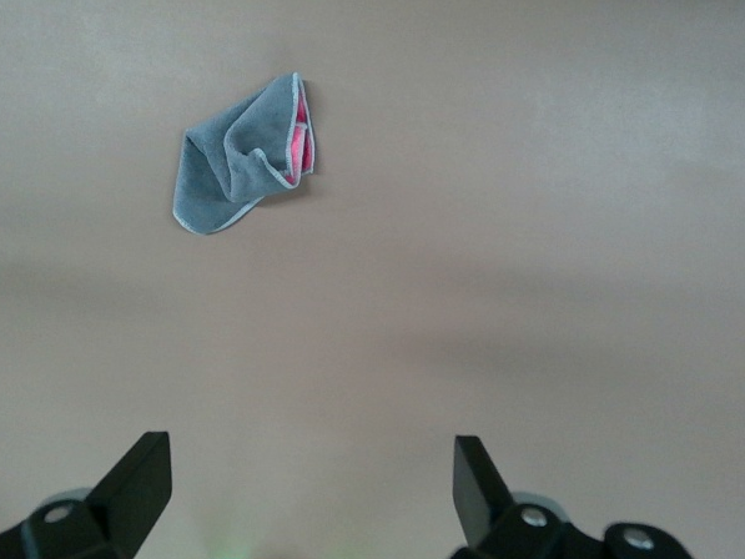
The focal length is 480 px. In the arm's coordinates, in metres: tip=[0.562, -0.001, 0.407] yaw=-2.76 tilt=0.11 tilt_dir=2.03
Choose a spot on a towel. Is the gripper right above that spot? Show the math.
Towel: at (245, 156)
Going straight down, the gripper lands at: (332, 242)
Gap right in the image ≈ -0.080 m
Gap up in the image ≈ 0.098 m
Image right, in the arm's axes = (cos(yaw), sin(yaw)) = (cos(-2.76), sin(-2.76)) = (-0.928, -0.372)
Image up, in the arm's axes = (-sin(yaw), cos(yaw)) = (0.372, -0.928)
Move = gap right × image right + gap up × image up = -0.080 × (-0.928, -0.372) + 0.098 × (0.372, -0.928) = (0.111, -0.061) m
New position = tip + move = (0.562, -0.001) + (0.111, -0.061) = (0.673, -0.062) m
Length of the move = √(0.111² + (-0.061)²) = 0.127 m
Lined up (within 0.02 m)? 0.127 ≥ 0.02, so no
